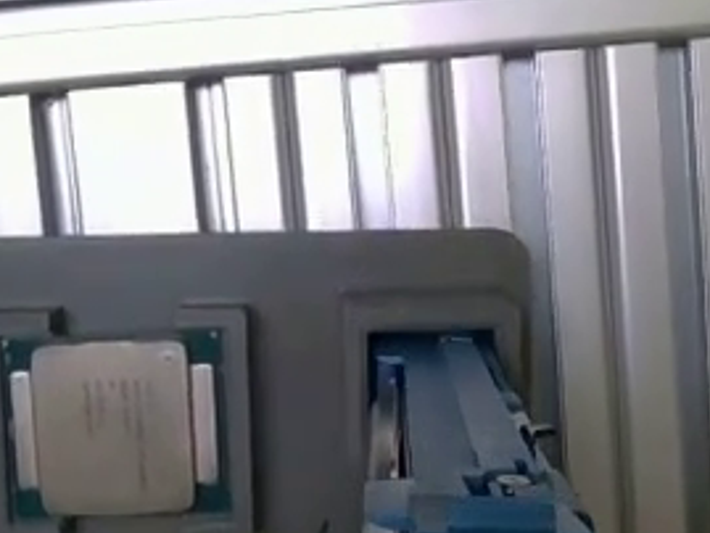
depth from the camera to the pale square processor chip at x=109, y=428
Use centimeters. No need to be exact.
Somewhere near 25cm.
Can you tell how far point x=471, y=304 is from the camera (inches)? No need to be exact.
The depth is 10in.
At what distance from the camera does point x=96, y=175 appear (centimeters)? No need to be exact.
Point x=96, y=175 sits about 27cm away.
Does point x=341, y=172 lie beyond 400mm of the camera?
Nope.
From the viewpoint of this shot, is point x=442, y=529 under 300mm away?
Yep.
